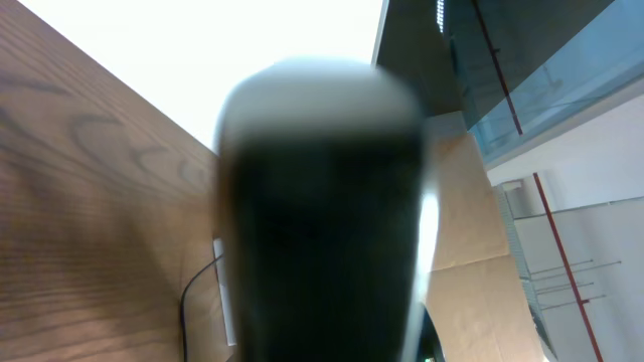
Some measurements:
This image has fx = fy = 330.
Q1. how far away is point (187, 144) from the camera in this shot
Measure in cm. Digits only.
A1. 64

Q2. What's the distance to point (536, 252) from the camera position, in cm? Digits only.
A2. 332

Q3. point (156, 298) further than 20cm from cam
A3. Yes

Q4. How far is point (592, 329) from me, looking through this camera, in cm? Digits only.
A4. 304

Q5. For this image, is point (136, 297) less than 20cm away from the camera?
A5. No

